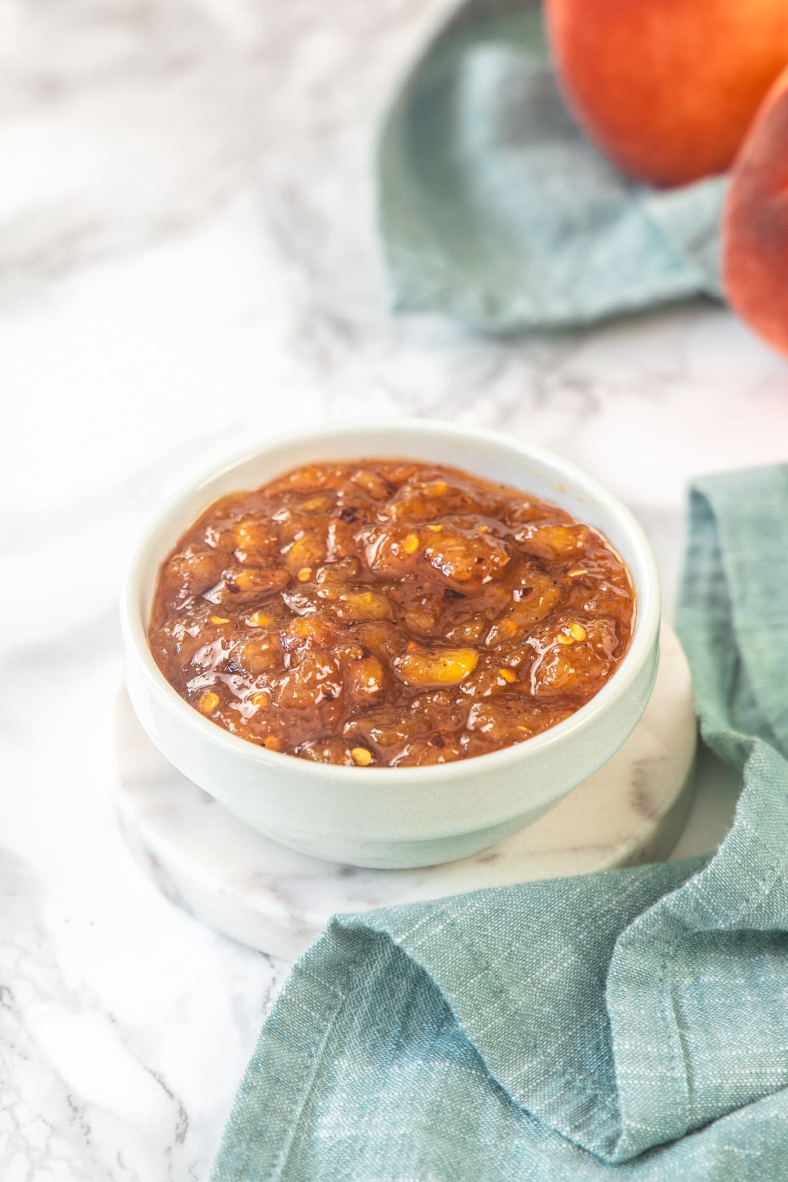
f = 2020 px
* **the bowl rim at pixel (399, 773) length estimate:** 110 millimeters
* **true length of the round marble trivet at pixel (322, 889):** 116 millimeters
* **the ceramic bowl at pixel (396, 793) physical width:** 103 millimeters
* **3D dist the ceramic bowl at pixel (396, 793) to the bowl rim at pixel (399, 773):** 5 millimeters
